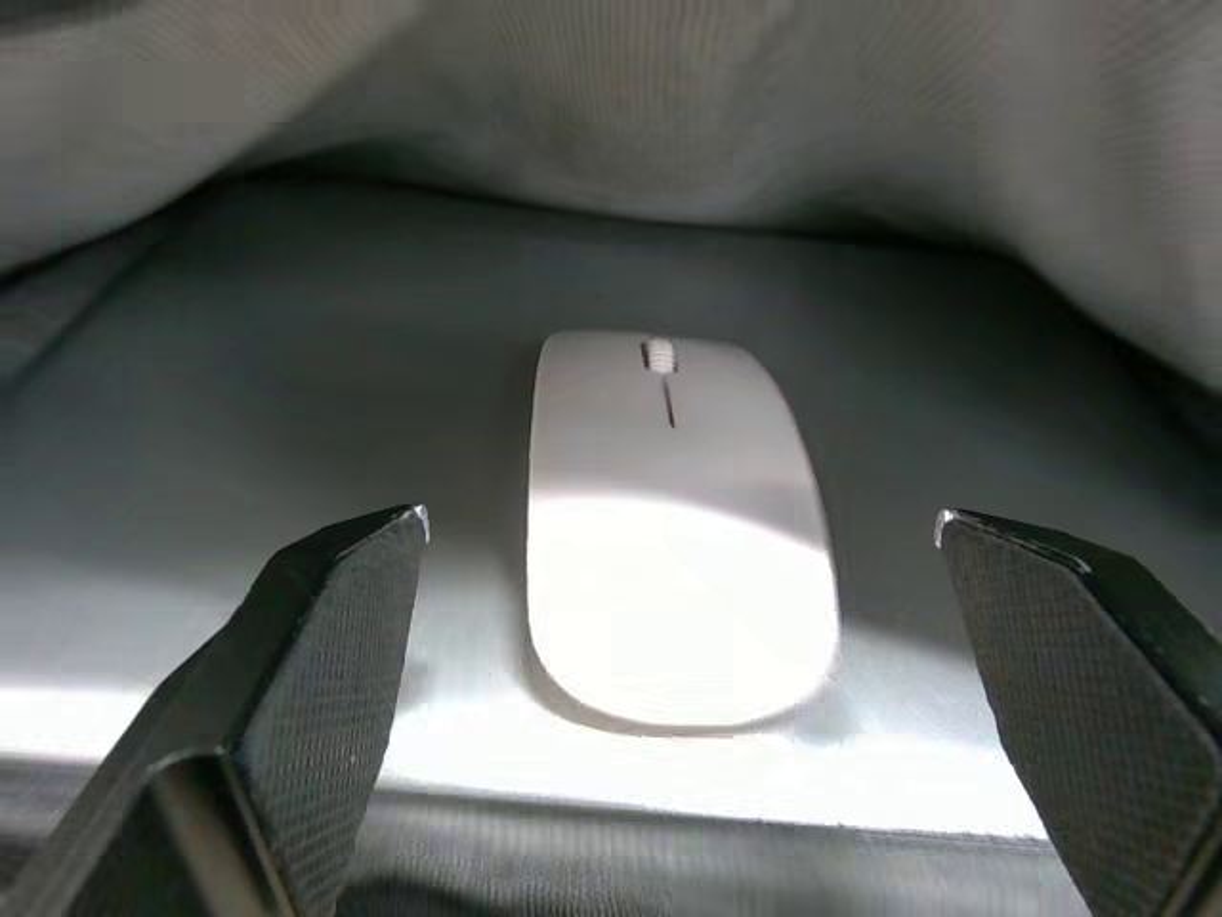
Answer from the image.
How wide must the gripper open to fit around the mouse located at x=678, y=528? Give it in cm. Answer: 5.5
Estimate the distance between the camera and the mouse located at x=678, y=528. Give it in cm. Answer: 13.5
